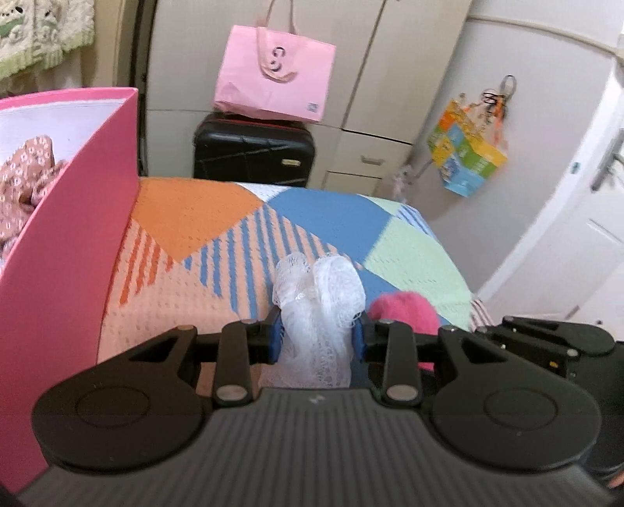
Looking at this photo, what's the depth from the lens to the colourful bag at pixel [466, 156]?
0.713 metres
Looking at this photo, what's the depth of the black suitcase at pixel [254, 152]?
0.744 metres
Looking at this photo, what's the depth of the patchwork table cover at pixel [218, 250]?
0.232 metres
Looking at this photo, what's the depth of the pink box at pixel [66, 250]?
0.102 metres
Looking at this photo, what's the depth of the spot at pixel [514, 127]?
0.646 metres
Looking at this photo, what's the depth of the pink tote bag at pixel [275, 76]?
0.705 metres
